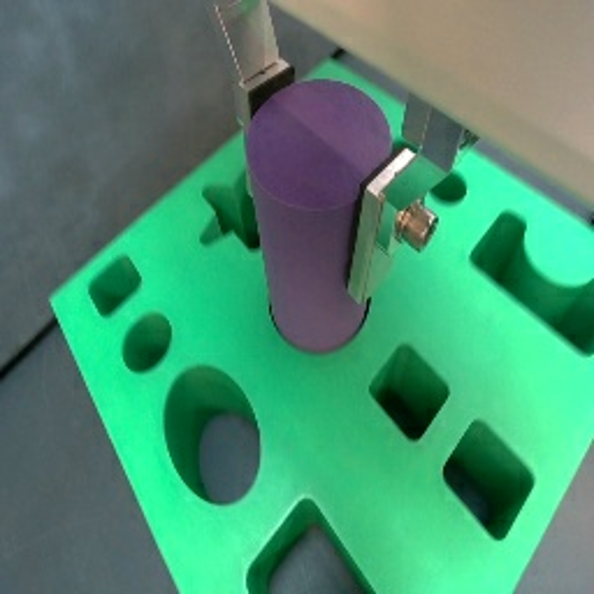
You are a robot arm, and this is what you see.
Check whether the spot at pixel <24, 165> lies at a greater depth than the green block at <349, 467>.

yes

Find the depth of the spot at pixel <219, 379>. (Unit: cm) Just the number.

18.1

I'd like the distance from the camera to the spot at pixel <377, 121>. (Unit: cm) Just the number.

12.1

